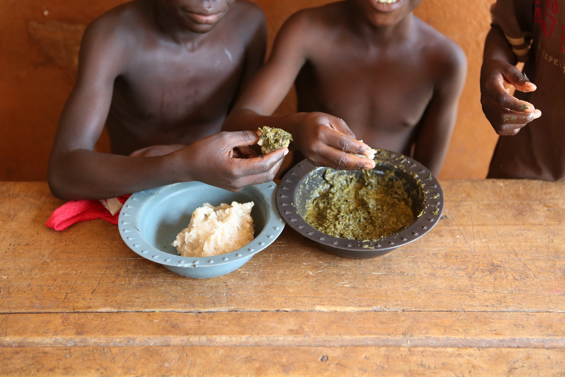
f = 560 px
Question: The ball of food in hand at column 273, row 139 — real length? In cm, please. Return JSON.
Answer: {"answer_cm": 4.5}

Question: How long is the light blue plastic bowl at column 175, row 215? In cm, please. Return JSON.
Answer: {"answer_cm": 24.7}

